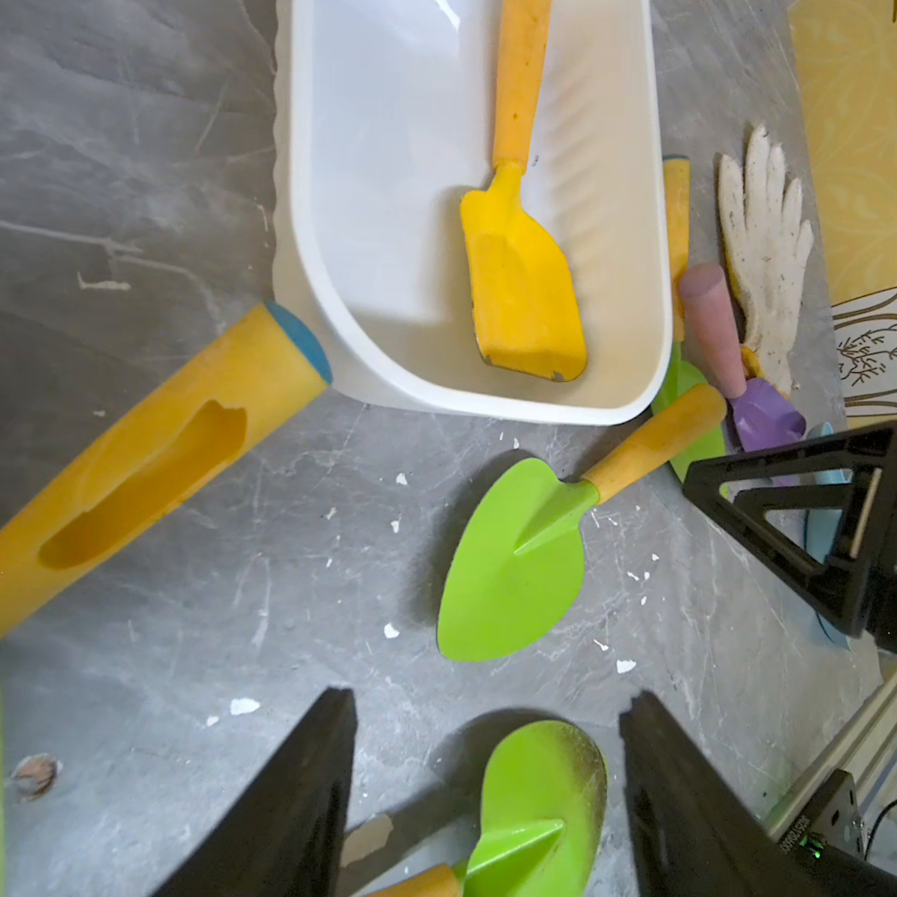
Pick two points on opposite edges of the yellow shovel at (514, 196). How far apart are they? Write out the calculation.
True size ≈ 15.8 cm
Opposite edges: (499, 40), (532, 373)
Size in the image = √((532 − 499)² + (373 − 40)²) = 335 px
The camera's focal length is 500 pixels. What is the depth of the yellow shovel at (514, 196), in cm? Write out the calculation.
Distance = focal length × true size / size in the image = 500 × 15.8 / 335 = 23.6 cm
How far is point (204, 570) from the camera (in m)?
0.162
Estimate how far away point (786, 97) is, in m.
0.513
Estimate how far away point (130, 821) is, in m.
0.145
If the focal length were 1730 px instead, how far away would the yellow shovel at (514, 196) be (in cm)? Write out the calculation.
Distance = focal length × true size / size in the image = 1730 × 15.8 / 335 = 81.6 cm
